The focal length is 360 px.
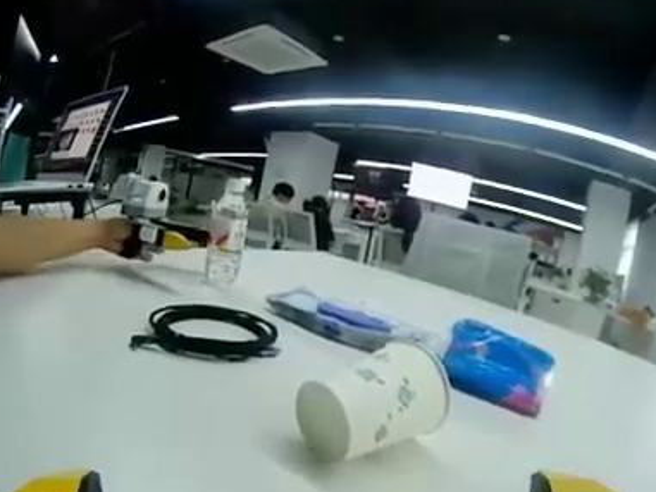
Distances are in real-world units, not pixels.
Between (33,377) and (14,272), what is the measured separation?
342 mm

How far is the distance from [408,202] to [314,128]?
308.1 cm

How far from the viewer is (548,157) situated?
483.1cm

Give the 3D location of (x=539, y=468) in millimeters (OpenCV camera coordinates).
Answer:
(172, 164, 213)

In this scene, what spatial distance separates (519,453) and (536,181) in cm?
572.9

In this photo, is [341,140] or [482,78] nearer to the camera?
[482,78]

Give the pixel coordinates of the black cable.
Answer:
(214, 331)

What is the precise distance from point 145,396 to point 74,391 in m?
0.055

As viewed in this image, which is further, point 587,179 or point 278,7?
point 587,179

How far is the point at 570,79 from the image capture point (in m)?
2.629

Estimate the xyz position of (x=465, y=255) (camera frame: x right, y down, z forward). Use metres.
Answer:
(0.508, 0.021, 1.292)

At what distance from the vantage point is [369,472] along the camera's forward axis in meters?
0.193

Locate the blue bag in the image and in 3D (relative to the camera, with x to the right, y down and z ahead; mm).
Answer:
(498,363), at (188, 120, 354)

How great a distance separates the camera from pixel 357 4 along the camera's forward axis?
262.4cm

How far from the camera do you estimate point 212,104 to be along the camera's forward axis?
16.554 ft

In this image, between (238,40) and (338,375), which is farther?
(238,40)

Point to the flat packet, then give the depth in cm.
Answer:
(346, 315), 47.0 cm

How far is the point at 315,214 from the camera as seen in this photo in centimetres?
332.4

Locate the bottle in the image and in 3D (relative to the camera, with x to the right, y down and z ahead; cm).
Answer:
(226, 236), at (-15.9, -1.8, 56.6)

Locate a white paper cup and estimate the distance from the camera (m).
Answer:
[372,399], 0.193 m

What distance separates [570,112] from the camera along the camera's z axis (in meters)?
3.203

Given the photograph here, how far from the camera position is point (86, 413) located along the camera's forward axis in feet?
0.594
